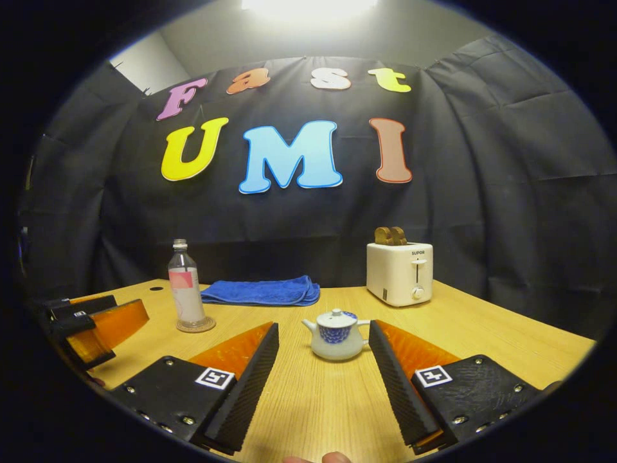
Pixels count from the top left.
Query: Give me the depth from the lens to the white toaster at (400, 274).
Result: approximately 16.1 inches
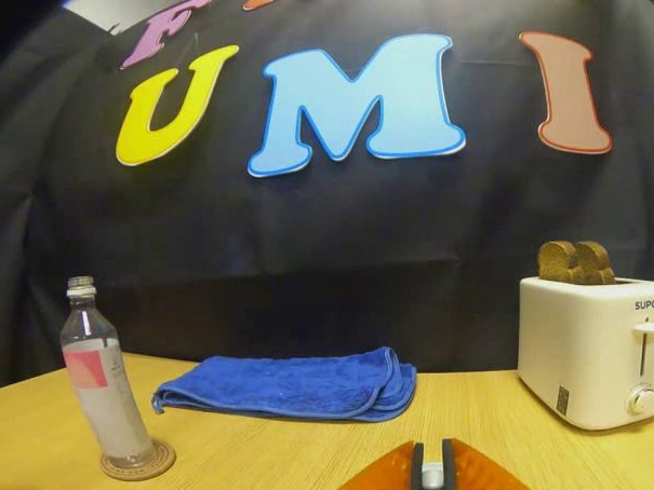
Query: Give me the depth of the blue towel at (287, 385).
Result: approximately 15.9 inches
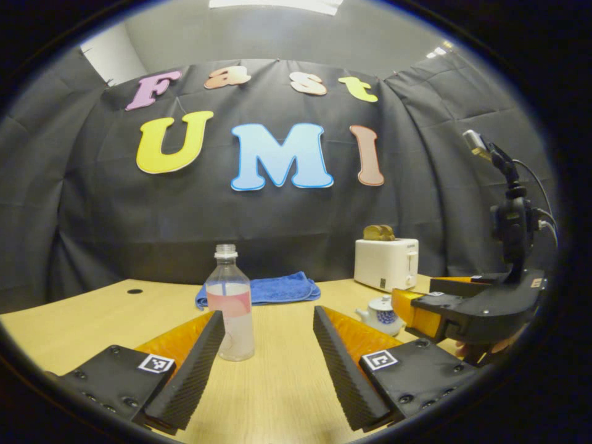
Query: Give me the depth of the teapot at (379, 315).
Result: approximately 10.7 inches
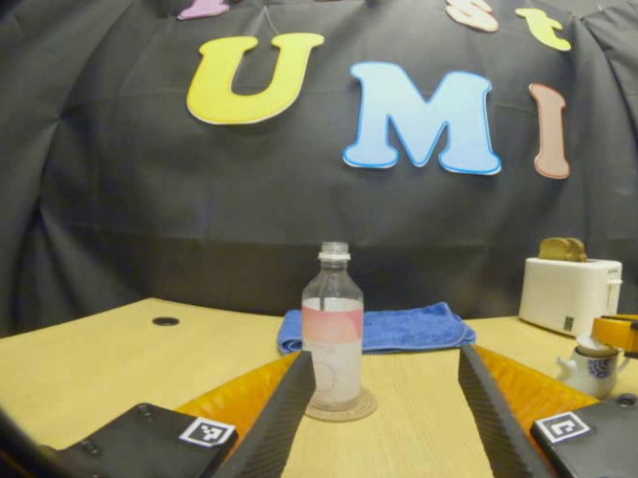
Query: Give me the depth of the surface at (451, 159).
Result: approximately 24.1 inches
